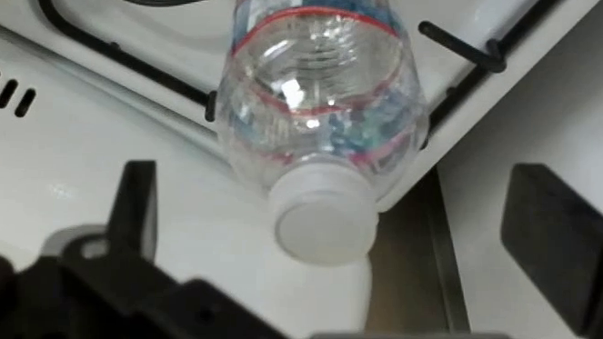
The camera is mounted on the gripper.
Camera distance of the surface at <135, 205> (centimetres)?
Answer: 13.1 centimetres.
farther from camera: the surface at <378, 134> or the surface at <5, 253>?
Answer: The surface at <5, 253>.
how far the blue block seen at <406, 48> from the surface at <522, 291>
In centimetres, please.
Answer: I don't see any blue block in this image.
